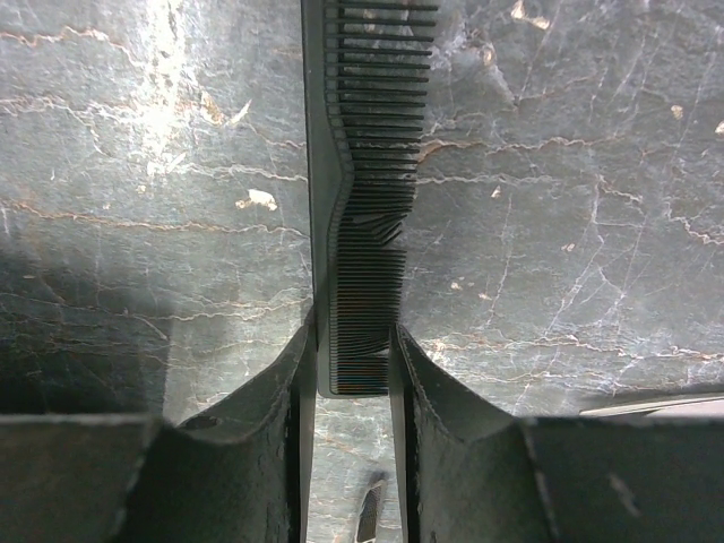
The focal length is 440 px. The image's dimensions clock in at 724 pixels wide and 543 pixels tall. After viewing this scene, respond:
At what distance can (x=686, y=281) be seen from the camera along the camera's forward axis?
13.8cm

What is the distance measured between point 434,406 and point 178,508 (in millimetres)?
51

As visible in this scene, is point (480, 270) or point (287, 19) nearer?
point (287, 19)

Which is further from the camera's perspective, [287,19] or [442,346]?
[442,346]

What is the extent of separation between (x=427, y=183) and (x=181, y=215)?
0.224 ft

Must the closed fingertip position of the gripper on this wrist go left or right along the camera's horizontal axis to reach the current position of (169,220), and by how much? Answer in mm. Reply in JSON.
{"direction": "left", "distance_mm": 52}

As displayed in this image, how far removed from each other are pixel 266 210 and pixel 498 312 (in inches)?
3.19

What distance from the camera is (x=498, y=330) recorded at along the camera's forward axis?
5.94 inches

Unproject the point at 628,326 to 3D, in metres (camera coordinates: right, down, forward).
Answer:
(0.092, 0.018, 0.150)

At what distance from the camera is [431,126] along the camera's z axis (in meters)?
0.108

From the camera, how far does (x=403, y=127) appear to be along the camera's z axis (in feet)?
0.354

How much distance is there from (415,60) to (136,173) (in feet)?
0.250

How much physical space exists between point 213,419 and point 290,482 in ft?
0.059

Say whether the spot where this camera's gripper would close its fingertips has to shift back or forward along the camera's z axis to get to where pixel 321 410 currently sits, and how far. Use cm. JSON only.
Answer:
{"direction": "forward", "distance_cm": 2.9}

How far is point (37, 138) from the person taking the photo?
109 mm

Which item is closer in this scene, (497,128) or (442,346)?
(497,128)

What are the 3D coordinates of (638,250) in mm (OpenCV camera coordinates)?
(83, -7, 131)

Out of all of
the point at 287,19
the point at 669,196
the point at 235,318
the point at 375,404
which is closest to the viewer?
the point at 287,19

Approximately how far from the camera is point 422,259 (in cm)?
13.3

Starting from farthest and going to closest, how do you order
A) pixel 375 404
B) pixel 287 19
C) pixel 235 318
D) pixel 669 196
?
pixel 375 404, pixel 235 318, pixel 669 196, pixel 287 19

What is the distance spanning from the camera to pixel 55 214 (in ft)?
0.403

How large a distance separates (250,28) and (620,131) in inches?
3.58

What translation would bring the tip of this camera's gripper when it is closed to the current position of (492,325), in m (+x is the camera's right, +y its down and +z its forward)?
(0.047, -0.003, 0.000)

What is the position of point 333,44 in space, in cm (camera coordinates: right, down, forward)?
(-0.6, -5.0, 9.6)

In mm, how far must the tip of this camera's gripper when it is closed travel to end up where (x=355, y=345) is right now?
5

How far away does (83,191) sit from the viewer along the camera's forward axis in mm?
118

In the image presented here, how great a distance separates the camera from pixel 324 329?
0.148m
